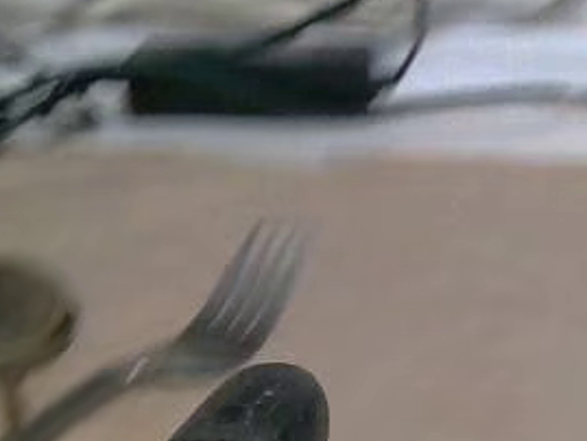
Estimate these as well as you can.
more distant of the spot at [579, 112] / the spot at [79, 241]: spot at [579, 112]
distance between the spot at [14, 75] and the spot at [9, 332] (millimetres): 301
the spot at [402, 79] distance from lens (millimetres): 491
